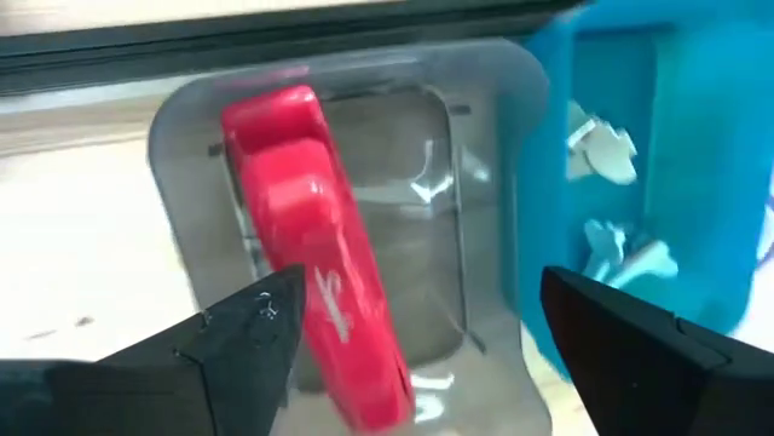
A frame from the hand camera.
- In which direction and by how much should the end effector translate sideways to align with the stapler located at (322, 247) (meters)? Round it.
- Left by 0.03 m
